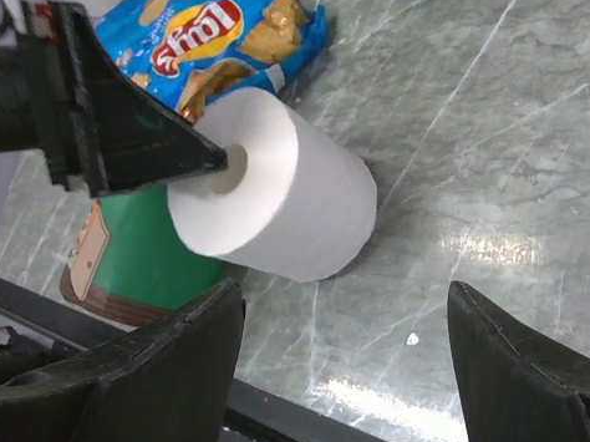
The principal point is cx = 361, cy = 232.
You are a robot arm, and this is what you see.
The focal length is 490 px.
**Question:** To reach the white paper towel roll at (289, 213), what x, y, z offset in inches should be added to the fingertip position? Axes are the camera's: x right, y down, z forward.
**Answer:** (-1.4, -1.2, 5.4)

